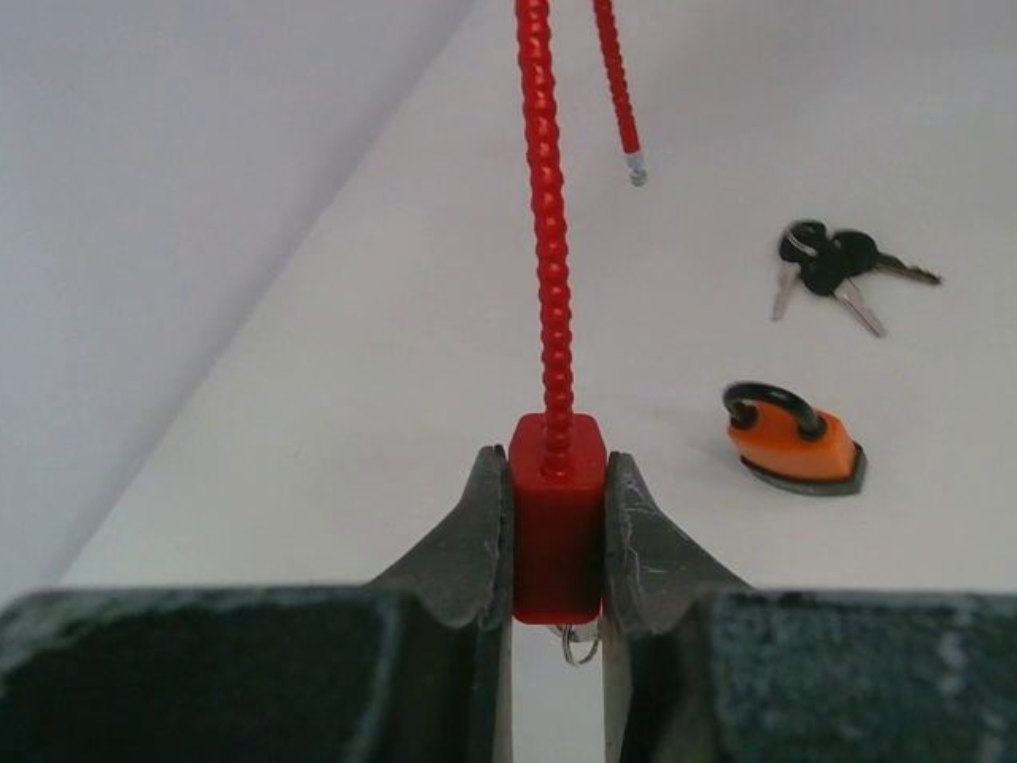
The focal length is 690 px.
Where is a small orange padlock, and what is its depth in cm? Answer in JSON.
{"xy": [800, 453], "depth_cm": 24.7}
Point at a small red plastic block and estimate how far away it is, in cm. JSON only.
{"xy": [556, 555], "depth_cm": 12.4}
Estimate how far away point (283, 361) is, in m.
0.518
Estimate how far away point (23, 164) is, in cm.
45.4
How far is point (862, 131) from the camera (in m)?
0.350
